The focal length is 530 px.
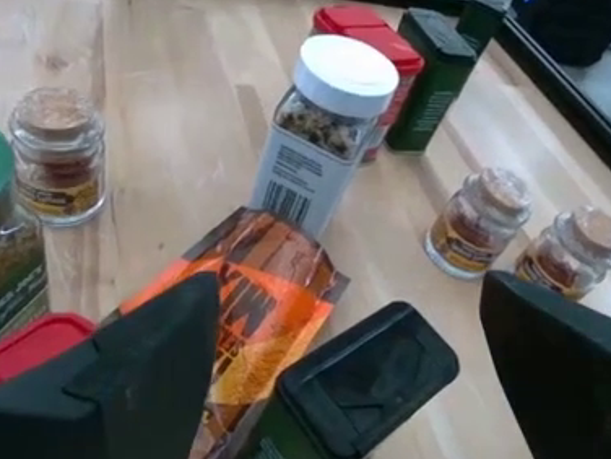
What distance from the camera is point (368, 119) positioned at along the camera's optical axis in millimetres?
226

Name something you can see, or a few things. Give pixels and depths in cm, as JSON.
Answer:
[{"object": "dark tin", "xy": [346, 394], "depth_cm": 15.5}, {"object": "orange-red flat packet", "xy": [251, 306], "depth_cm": 23.6}, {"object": "small cork-topped jar", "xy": [57, 157], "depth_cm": 22.8}, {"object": "white-capped bottle", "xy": [320, 127], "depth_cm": 22.8}]

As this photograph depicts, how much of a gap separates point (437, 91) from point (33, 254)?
0.865 feet

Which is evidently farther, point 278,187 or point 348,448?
point 278,187

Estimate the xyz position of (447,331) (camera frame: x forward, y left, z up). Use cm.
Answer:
(28.5, -7.6, -5.4)

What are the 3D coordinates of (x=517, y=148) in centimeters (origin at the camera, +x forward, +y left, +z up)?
(43.0, -17.4, 6.6)

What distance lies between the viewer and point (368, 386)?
0.521ft

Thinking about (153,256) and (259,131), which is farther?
(259,131)

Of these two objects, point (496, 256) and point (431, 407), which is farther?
point (496, 256)

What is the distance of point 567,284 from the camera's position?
29.1cm

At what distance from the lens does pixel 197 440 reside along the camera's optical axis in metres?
0.21

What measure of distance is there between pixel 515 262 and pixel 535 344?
0.25m

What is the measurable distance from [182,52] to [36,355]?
297 mm

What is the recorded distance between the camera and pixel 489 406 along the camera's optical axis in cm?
26.1

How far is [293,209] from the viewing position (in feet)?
0.86

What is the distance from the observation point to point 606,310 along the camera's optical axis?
0.33m

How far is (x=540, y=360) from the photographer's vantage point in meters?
0.09

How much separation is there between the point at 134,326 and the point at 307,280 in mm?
174
